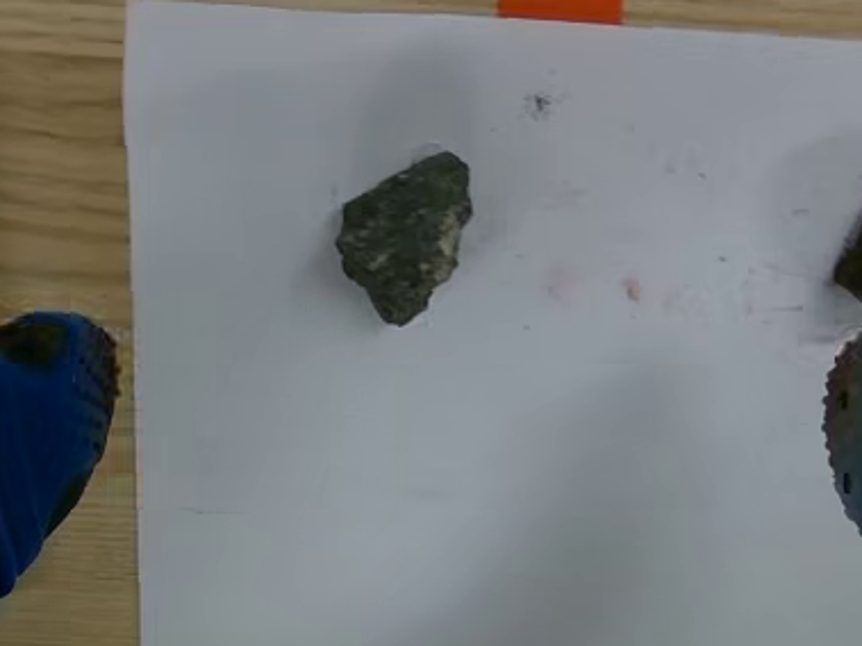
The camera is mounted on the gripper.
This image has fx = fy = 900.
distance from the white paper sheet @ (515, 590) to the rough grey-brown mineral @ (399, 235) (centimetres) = 8.3
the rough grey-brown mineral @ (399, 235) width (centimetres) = 2.3
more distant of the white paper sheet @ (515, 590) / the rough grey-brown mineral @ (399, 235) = white paper sheet
